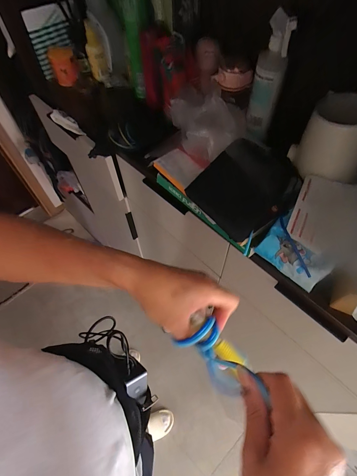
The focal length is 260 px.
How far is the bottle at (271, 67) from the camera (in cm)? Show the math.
Edges: (285, 11), (253, 139)
Actual size ≈ 28.4 cm
Apparent size = √((285 − 253)² + (139 − 11)²) = 132 px
Distance from the camera = focal length × actual size / apparent size = 260 × 28.4 / 132 = 55.9 cm
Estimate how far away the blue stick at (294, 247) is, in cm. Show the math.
Edges: (279, 218), (309, 277)
Actual size ≈ 11.4 cm
Apparent size = √((309 − 279)² + (277 − 218)²) = 66 px
Distance from the camera = focal length × actual size / apparent size = 260 × 11.4 / 66 = 44.9 cm
